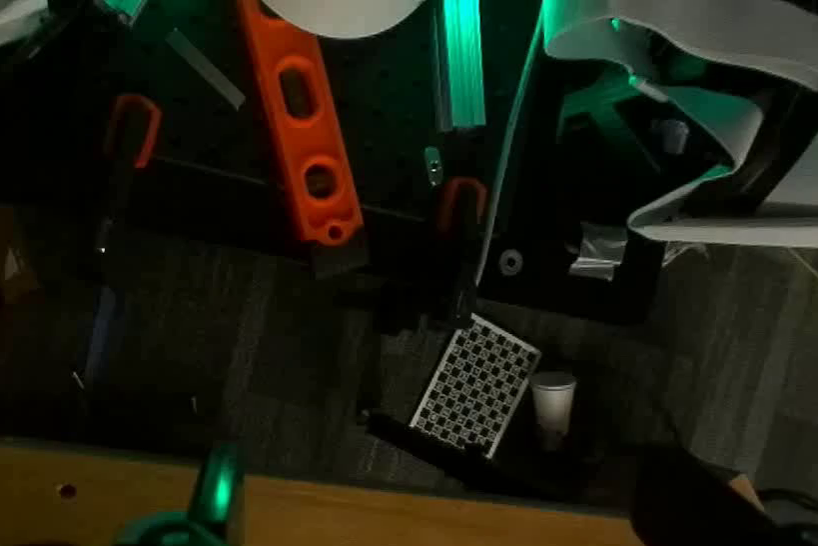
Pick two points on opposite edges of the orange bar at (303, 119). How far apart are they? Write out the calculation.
Physical size ~ 4.4 cm
Edge pixels: (268, 128), (336, 111)
Size in the image = sqrt((336 - 268)**2 + (128 - 111)**2) = 70 px
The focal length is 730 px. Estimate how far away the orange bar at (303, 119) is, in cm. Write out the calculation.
Depth = focal length * physical size / size in the image = 730 * 4.4 / 70 = 45.9 cm
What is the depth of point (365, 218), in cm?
50.1
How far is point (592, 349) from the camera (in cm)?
162.7
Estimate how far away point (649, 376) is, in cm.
168.2
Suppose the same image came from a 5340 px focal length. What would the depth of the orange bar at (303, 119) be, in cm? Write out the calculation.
Depth = focal length * physical size / size in the image = 5340 * 4.4 / 70 = 335.7 cm
